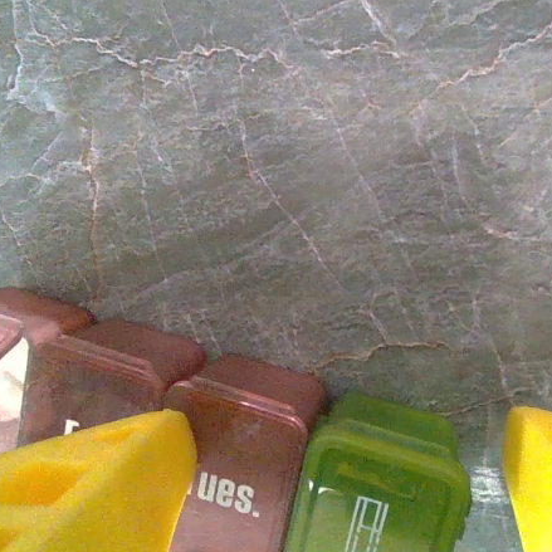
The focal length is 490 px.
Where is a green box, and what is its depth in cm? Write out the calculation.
Pixel: (376, 496)
Edges: (303, 472), (465, 472)
Size in the image = 465 − 303 = 162 px
Real size ≈ 2.8 cm
Depth = focal length × real size ÷ size in the image = 490 × 2.8 ÷ 162 = 8.5 cm
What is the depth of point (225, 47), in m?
0.105
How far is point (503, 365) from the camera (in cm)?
10.2
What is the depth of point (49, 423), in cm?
9.7
